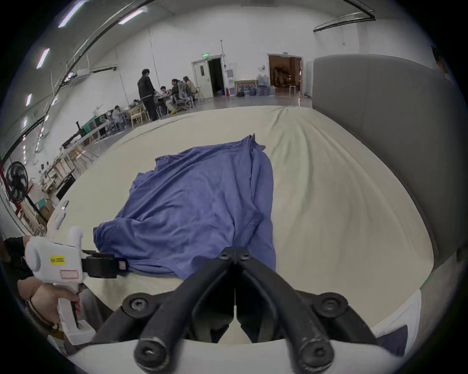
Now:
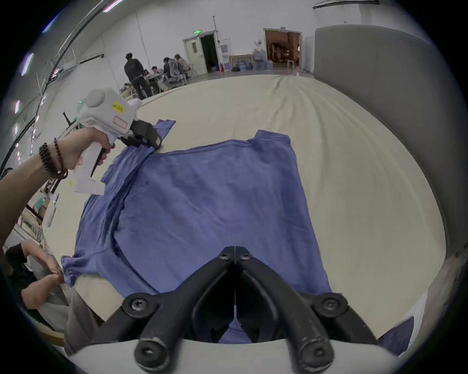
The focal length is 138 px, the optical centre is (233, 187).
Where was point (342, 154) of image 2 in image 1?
[325, 190]
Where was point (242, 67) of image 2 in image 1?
[246, 92]
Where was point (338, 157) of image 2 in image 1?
[321, 192]
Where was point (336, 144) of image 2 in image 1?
[321, 180]
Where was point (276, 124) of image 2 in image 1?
[272, 162]
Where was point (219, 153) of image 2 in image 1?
[224, 189]
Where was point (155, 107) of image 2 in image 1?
[166, 134]
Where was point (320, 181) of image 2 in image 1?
[301, 214]
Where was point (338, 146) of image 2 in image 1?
[322, 182]
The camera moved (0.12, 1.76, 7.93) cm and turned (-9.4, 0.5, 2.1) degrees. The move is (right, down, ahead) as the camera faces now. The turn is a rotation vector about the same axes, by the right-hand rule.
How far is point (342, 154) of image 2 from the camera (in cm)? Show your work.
In image 1: (325, 190)
Lens distortion: too large to triangulate
Depth by eye ≈ 23.5 cm
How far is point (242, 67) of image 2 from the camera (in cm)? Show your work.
In image 1: (246, 92)
Lens distortion: too large to triangulate
Depth by eye ≈ 416.1 cm
